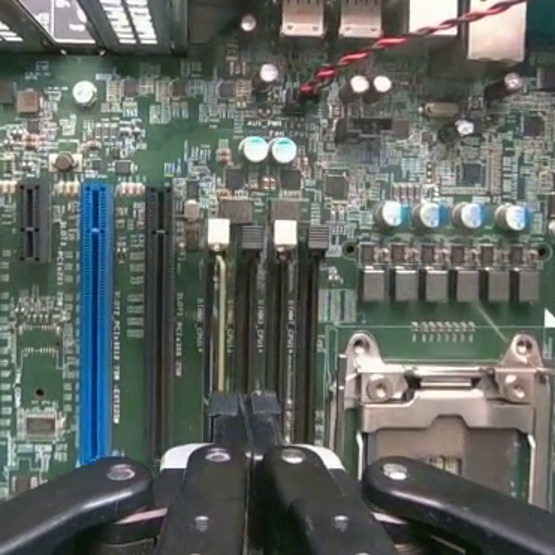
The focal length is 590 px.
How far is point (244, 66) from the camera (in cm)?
19.5
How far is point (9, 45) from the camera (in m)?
0.185
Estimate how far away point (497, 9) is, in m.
0.139
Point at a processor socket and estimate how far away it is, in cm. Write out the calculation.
Location: (440, 419)
Edges: (351, 413), (550, 420)
Span in pixels = sqrt((550 - 351)^2 + (420 - 413)^2) = 199 px
Physical span ≈ 6.9 cm
Depth = focal length * physical span / span in pixels = 590 * 6.9 / 199 = 20.5 cm
